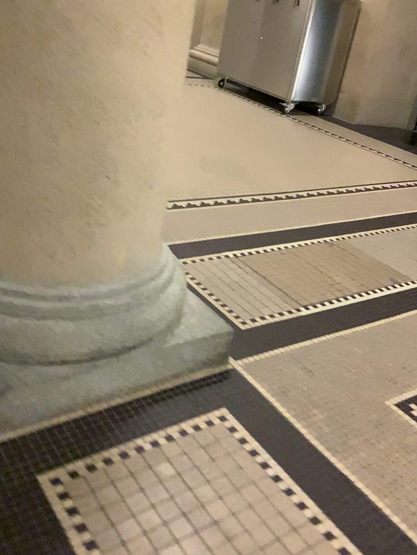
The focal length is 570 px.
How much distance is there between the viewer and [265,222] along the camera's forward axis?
2.62 metres

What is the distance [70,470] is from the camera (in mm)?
1177

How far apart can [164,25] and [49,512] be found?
3.17ft

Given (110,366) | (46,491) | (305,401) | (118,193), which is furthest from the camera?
(305,401)

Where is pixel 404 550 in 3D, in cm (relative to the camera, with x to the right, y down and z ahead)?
(39, 54, 114)

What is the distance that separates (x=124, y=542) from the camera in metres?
1.05

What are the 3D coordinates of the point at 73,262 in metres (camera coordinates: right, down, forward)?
(-0.30, -0.03, 1.27)

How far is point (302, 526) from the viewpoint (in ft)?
3.77

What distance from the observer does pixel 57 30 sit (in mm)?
1034

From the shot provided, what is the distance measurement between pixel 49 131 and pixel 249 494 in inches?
33.3

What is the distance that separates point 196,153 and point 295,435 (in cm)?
236

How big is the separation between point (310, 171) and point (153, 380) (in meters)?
2.40

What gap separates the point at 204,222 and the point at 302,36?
9.93 feet

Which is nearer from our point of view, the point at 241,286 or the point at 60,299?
the point at 60,299

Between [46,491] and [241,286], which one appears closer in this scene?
[46,491]

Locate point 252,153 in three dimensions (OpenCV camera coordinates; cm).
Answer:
(28, -81, 365)

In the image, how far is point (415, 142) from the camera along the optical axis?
477 cm

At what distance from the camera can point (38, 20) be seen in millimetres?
1027

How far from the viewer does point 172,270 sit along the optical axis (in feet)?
5.10

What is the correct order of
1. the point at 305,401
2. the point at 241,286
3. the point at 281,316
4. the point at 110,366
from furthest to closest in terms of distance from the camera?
the point at 241,286
the point at 281,316
the point at 305,401
the point at 110,366

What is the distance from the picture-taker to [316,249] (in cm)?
243

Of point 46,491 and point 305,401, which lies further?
point 305,401

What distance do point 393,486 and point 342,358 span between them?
0.48m
